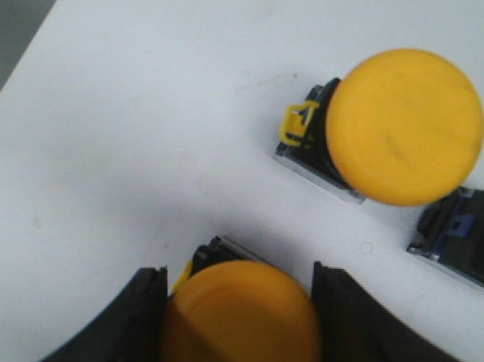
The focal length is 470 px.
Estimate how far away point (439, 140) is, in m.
0.11
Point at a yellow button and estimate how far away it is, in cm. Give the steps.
Location: (404, 119)
Opposite edges: (326, 127), (483, 127)
Size in the image = 483 - 326 = 157 px
True size ≈ 3.8 cm
Distance from the camera = focal length · true size / size in the image = 470 · 3.8 / 157 = 11.4 cm
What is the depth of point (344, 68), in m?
0.18
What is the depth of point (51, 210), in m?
0.17
